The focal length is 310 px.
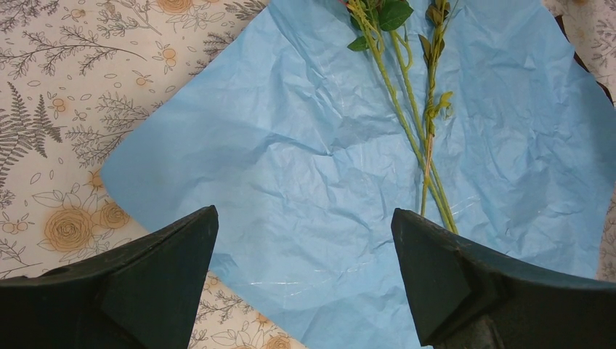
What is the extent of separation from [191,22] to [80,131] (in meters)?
0.162

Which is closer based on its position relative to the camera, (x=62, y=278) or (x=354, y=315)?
(x=62, y=278)

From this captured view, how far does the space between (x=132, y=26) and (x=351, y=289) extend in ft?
1.223

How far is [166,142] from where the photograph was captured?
30.2 centimetres

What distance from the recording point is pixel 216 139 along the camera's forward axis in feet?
1.046

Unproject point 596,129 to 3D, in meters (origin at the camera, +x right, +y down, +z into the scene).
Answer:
(0.427, -0.071, 0.459)

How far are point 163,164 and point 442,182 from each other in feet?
1.072

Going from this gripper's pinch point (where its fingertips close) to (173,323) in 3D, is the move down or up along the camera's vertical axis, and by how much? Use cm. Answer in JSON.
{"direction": "down", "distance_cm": 3.0}

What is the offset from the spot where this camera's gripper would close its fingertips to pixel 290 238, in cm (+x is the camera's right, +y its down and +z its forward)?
(-1.9, 4.7, 18.9)

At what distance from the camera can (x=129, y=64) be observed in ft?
1.062

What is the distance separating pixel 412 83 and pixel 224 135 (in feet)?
0.796

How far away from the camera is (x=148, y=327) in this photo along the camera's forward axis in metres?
0.087

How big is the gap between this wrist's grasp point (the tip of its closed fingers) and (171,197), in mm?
195

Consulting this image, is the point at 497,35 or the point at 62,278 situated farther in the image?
the point at 497,35

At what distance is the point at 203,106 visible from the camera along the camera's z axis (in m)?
0.318

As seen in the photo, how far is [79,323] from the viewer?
0.061 metres

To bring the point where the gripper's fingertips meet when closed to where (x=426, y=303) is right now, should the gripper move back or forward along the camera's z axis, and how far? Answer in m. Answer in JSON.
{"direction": "back", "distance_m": 0.041}

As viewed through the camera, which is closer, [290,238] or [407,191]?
[290,238]

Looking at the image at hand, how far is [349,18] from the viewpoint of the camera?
0.384 metres

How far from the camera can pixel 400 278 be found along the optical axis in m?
0.377

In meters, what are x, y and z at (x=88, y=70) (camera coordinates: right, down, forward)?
(-0.225, -0.108, 0.313)

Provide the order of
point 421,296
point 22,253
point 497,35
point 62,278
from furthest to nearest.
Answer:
1. point 497,35
2. point 22,253
3. point 421,296
4. point 62,278

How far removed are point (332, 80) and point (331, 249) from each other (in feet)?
0.652

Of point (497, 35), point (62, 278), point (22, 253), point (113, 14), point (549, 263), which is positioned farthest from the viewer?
point (497, 35)

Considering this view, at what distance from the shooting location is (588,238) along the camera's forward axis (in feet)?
1.321

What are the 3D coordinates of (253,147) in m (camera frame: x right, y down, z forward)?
(-0.059, -0.032, 0.330)

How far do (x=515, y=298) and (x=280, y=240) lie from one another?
11.22 inches
